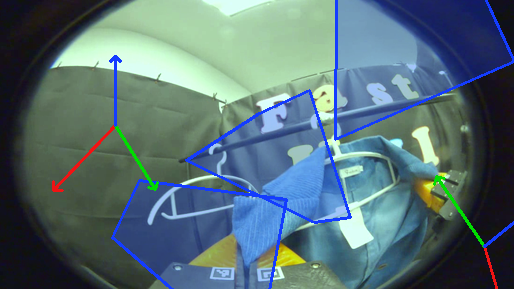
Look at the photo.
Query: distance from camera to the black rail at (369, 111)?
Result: About 0.216 m.
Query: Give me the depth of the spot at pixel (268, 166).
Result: The camera is 0.948 m from the spot at pixel (268, 166).
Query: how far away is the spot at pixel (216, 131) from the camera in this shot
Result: Approximately 1.243 m.
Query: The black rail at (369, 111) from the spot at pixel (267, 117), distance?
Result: roughly 0.934 m
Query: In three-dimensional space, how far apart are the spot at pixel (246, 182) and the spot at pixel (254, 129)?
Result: My estimate is 0.724 m.
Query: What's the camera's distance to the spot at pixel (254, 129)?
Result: It's about 1.128 m away.
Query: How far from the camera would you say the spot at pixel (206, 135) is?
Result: Looks like 1.141 m.
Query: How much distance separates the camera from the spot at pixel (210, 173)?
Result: It's 1.004 m away.
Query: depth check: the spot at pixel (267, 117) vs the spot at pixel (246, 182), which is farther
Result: Probably the spot at pixel (267, 117).
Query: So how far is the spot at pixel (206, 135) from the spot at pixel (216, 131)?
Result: Roughly 0.123 m in a straight line.
